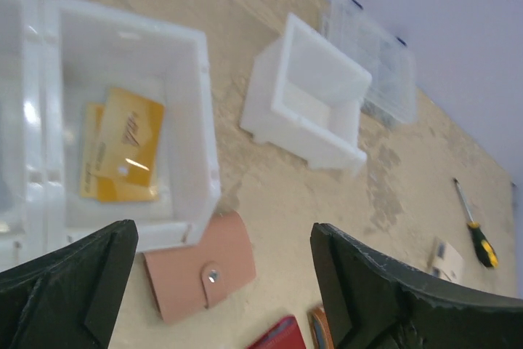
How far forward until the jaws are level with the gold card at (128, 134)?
144 mm in the pointing direction.
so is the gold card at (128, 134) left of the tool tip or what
Yes
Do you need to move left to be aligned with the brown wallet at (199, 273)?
Yes
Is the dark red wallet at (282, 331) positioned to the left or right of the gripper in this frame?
Should be right.
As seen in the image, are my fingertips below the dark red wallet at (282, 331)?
No.
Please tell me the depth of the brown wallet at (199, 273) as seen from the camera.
Looks like 291 mm.
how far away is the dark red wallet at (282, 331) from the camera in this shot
The dark red wallet at (282, 331) sits about 343 mm away.
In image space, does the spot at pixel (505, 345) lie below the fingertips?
Yes.
